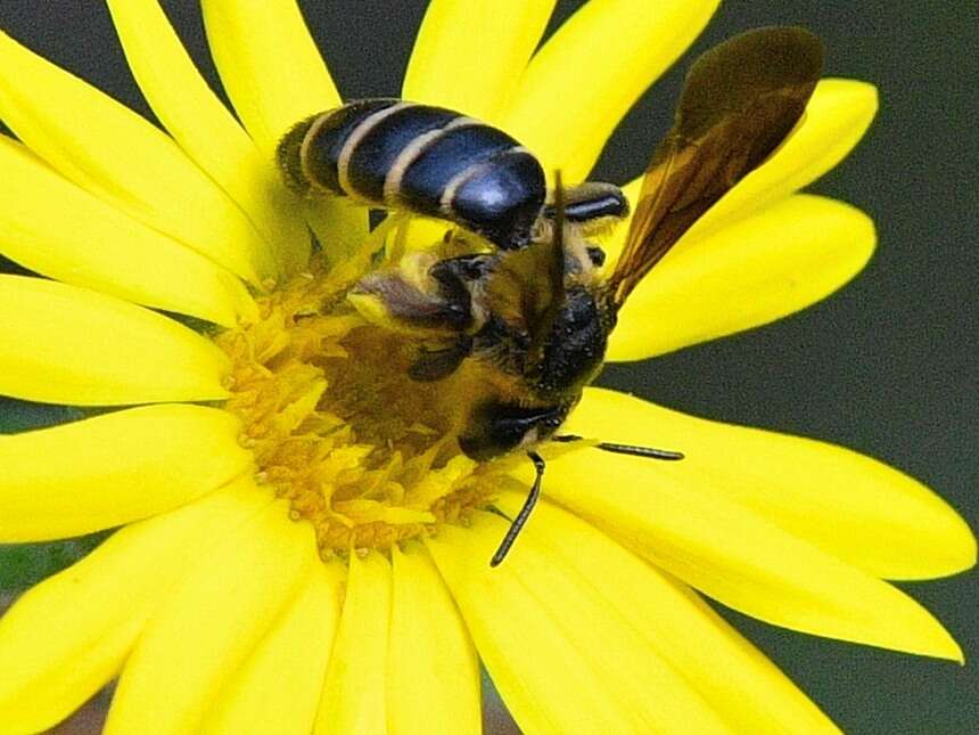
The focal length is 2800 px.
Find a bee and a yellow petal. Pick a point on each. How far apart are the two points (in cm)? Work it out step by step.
Bee: at (543, 233), depth ≈ 6.2 cm
Yellow petal: at (740, 553), depth ≈ 6.9 cm
Offset across the image ≈ 0.9 cm
Depth offset = 6.9 - 6.2 = 0.7 cm
Straight-line distance = √(offset across the image² + depth offset²) = √(0.9² + 0.7²) = 1.1 cm
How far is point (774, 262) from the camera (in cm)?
7.3
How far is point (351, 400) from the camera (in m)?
0.07
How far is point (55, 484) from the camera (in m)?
0.06
